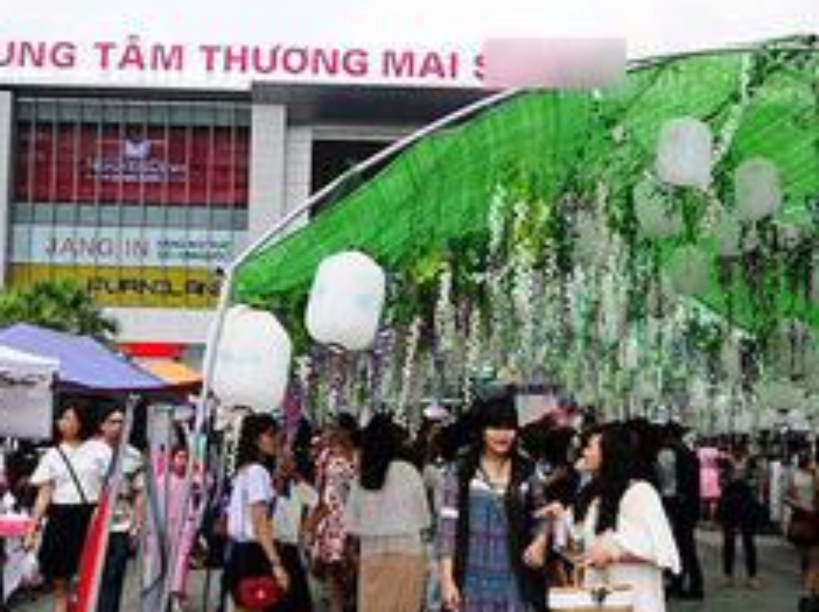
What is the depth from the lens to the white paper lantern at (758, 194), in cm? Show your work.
Edge pixels: (756, 157), (756, 222)
Real size across the view ~ 34.5 cm
Size in pixels = 222 - 157 = 65 px
Focal length ~ 1350 px
Distance from the camera = focal length * real size / size in pixels = 1350 * 34.5 / 65 = 716.5 cm
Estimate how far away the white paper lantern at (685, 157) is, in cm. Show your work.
Edge pixels: (685, 115), (685, 188)
Real size across the view ~ 35.3 cm
Size in pixels = 188 - 115 = 73 px
Distance from the camera = focal length * real size / size in pixels = 1350 * 35.3 / 73 = 652.8 cm
